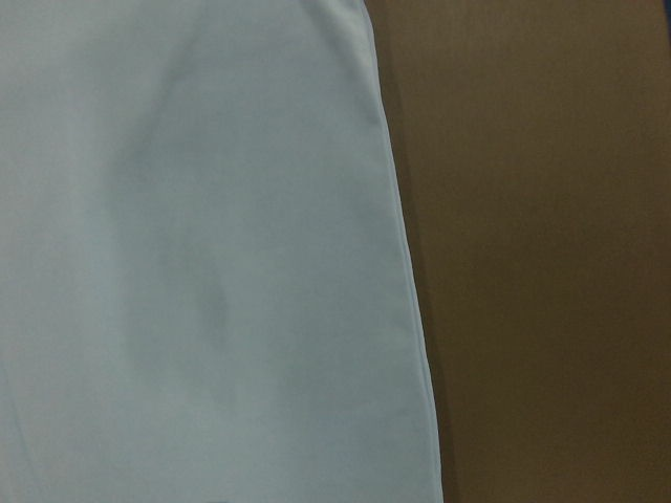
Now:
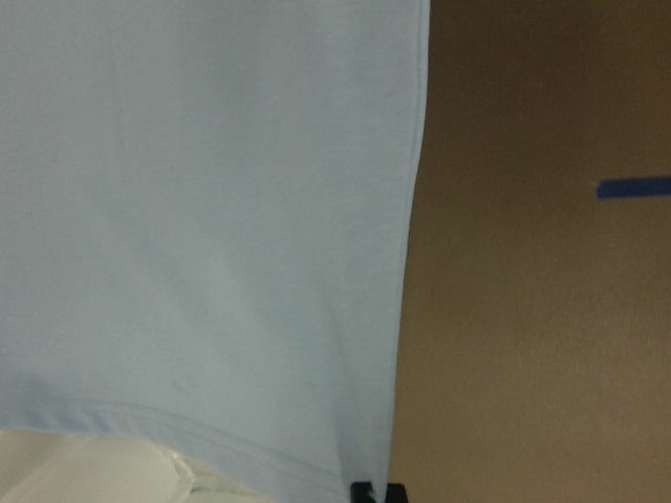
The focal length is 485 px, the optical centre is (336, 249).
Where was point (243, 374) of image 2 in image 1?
out of view
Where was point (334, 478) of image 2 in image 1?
out of view
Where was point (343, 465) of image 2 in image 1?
out of view
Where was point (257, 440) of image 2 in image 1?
out of view
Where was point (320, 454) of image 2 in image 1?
out of view
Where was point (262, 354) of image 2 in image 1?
out of view
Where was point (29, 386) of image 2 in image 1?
out of view
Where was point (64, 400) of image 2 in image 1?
out of view
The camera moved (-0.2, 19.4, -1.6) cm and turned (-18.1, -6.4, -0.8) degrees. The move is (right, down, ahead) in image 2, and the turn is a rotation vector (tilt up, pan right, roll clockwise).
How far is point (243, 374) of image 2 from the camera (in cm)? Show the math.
Match in image 1: out of view, so can't triangulate
Depth ≈ 19.4 cm
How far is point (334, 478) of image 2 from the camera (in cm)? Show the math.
Match in image 1: out of view, so can't triangulate
Depth ≈ 17.1 cm
